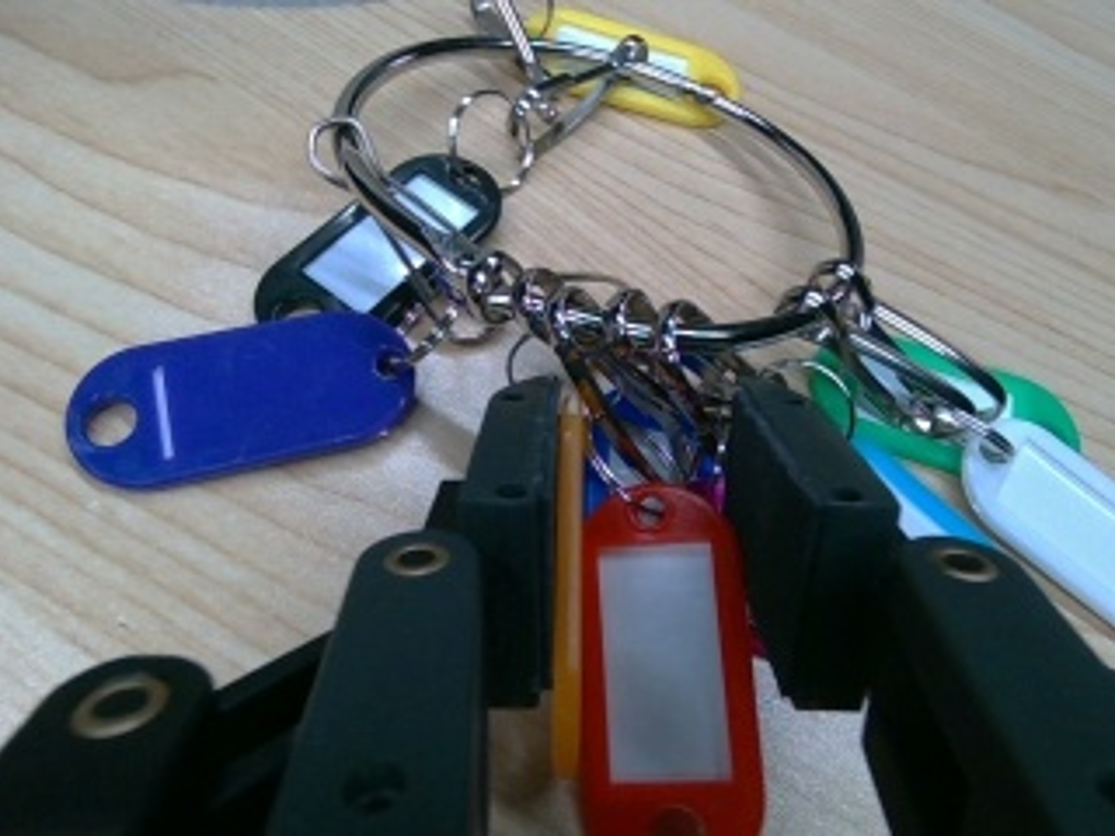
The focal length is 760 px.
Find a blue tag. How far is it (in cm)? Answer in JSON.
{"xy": [256, 395], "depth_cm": 10.9}
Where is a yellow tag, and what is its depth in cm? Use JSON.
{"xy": [639, 102], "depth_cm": 15.3}
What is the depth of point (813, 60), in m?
0.173
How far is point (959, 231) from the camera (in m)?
0.154
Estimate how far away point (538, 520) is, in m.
0.071
